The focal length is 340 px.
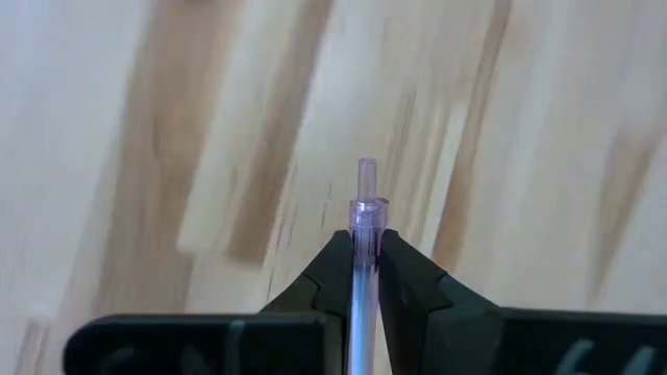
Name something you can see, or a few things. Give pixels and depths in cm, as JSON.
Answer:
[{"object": "thin pale lilac pen", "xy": [364, 209], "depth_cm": 11.7}]

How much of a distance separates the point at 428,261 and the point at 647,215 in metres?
0.21

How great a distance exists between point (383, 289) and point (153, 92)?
149 mm

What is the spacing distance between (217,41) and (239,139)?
5.0 cm

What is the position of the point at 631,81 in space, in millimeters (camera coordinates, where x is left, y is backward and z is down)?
(-178, -201, -66)

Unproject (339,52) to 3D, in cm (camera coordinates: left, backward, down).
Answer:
(-0.2, -17.7, -7.3)

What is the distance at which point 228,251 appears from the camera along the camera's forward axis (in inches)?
6.75

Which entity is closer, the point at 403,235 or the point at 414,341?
the point at 414,341

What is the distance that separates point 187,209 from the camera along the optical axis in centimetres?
16.8

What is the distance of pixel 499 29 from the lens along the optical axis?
0.19 m

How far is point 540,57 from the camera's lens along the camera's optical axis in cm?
19.3

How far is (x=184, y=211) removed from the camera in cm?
16.8

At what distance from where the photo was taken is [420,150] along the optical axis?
18.4 cm

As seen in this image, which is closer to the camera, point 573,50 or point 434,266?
point 434,266

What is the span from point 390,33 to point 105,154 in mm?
157

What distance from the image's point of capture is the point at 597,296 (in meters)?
0.20

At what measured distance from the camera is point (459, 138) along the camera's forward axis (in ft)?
0.61

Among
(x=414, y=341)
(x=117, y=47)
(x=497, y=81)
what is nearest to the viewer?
(x=414, y=341)
